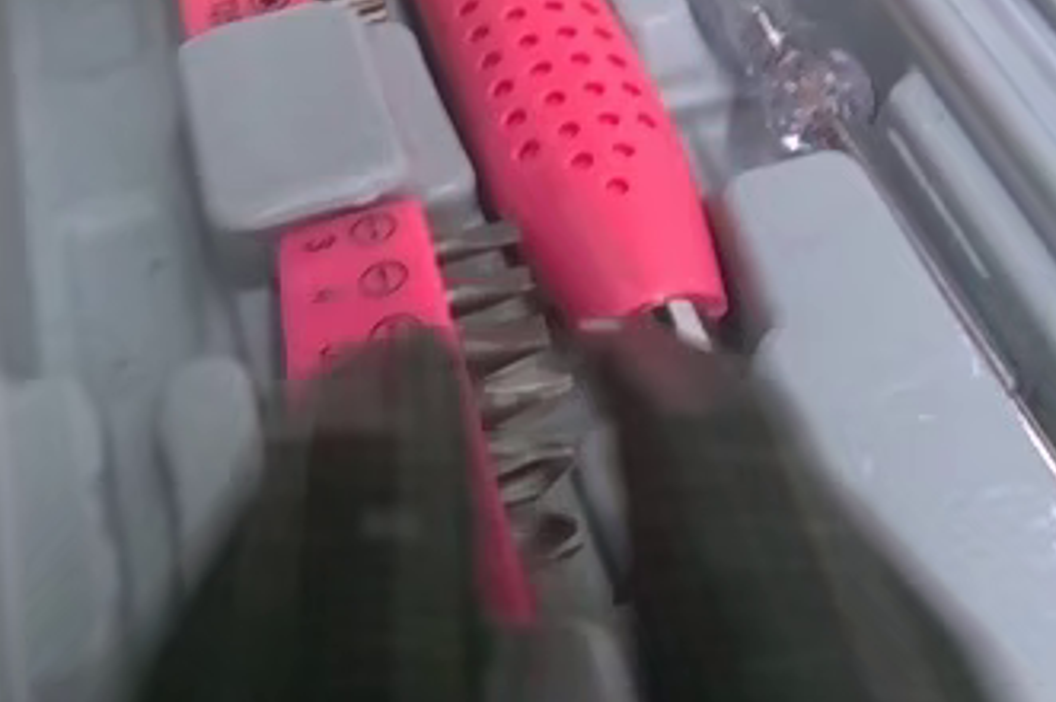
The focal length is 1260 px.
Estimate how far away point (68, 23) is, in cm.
17.2
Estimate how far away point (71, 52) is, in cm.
16.8
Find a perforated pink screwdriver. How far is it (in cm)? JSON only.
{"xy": [585, 170], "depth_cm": 13.4}
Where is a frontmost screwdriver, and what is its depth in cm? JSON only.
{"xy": [805, 84], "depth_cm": 15.0}
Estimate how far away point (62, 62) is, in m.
0.167
